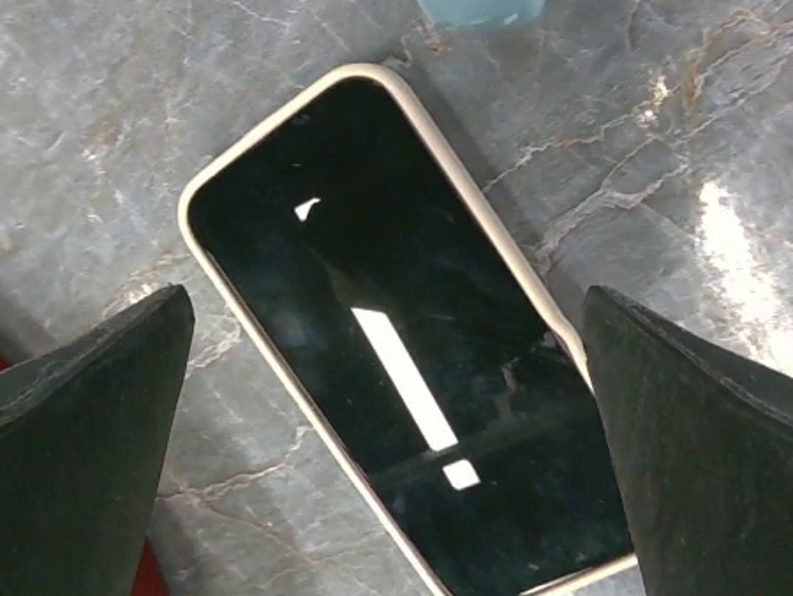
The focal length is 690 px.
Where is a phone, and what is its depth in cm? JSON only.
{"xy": [340, 226], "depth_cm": 18.1}
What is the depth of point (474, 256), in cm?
17.4
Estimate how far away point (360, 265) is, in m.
0.181
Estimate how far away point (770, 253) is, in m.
0.167
